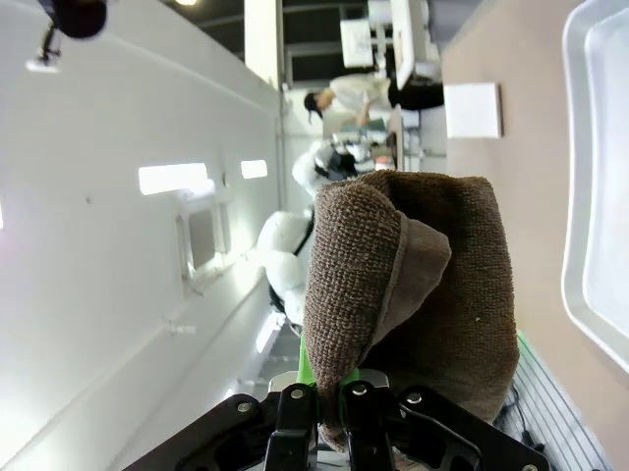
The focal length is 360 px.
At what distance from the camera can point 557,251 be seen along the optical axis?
421 mm

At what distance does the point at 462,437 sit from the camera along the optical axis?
0.077 metres

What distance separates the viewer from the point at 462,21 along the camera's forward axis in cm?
244.7

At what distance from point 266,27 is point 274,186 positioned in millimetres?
2652

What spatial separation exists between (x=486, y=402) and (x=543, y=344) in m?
0.427

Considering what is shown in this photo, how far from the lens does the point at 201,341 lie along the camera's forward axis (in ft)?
10.425

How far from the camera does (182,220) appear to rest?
2913 mm

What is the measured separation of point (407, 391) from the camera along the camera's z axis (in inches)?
3.85

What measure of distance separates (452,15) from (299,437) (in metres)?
3.574

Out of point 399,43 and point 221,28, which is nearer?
point 399,43

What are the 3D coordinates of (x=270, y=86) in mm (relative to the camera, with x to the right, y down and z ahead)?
(-692, -2484, 5326)

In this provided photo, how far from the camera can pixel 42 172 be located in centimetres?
145.8

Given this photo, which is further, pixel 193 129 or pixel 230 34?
pixel 230 34

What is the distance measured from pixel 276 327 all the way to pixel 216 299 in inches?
79.44

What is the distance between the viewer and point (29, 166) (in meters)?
1.367

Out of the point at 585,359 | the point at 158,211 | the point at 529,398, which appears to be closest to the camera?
the point at 585,359

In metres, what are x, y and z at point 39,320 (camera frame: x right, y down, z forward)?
(-1.386, 0.393, 1.404)

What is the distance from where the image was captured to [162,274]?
8.574ft

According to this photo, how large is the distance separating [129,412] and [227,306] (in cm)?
185.5

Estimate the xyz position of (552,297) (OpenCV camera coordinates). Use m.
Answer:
(0.342, 0.079, 0.432)

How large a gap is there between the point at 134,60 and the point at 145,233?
4.238ft

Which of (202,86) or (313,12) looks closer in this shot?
(202,86)

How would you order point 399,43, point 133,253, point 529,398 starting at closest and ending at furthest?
point 529,398, point 399,43, point 133,253
